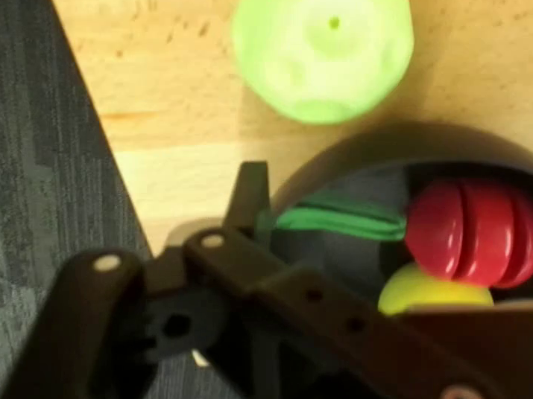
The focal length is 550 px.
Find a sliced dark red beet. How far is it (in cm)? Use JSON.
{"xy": [435, 212], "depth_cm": 23.4}
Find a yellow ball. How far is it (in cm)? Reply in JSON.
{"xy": [412, 288], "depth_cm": 25.2}
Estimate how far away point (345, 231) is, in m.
0.25
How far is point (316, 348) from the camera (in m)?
0.08
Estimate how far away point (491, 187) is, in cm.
23.6
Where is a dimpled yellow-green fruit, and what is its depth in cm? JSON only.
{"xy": [323, 31], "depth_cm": 17.6}
